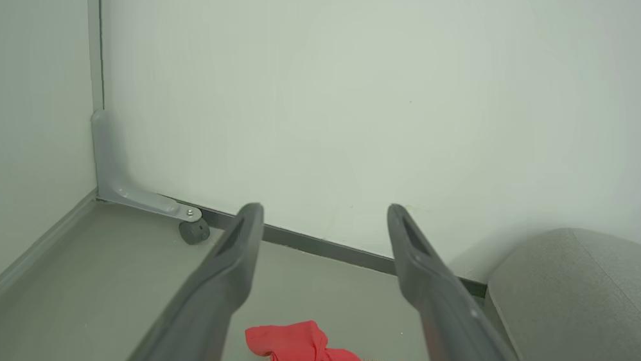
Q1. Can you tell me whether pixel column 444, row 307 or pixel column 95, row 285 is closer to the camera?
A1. Pixel column 444, row 307.

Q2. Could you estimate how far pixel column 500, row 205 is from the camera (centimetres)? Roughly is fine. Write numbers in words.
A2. Sixty-eight centimetres.

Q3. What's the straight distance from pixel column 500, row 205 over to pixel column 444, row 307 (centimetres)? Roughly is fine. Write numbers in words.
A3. Seventy-one centimetres.

